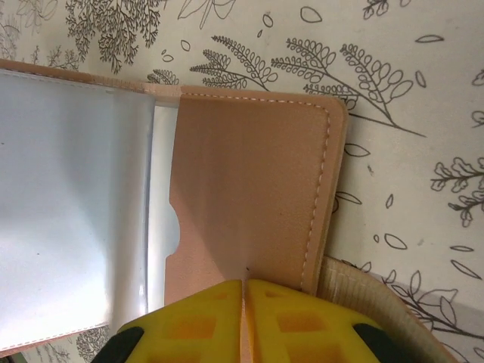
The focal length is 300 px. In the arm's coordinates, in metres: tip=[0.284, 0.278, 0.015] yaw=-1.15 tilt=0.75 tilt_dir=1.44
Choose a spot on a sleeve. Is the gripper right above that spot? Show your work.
Sleeve: pixel (69, 197)
Spot straight below the gripper: (255, 289)
Error right in the picture ~ -0.056 m
Error up in the picture ~ 0.031 m
Picture right, in the arm's axes = (cos(yaw), sin(yaw)) = (cos(-1.15), sin(-1.15)) = (0.408, -0.913)
Picture up, in the arm's axes = (-sin(yaw), cos(yaw)) = (0.913, 0.408)
Move = error right * picture right + error up * picture up = -0.056 * (0.408, -0.913) + 0.031 * (0.913, 0.408) = (0.005, 0.064) m
New position = tip + move = (0.284, 0.278) + (0.005, 0.064) = (0.289, 0.342) m
Distance to move = sqrt(0.005**2 + 0.064**2) = 0.064 m
Lined up (within 0.02 m)? 0.064 >= 0.02, so no
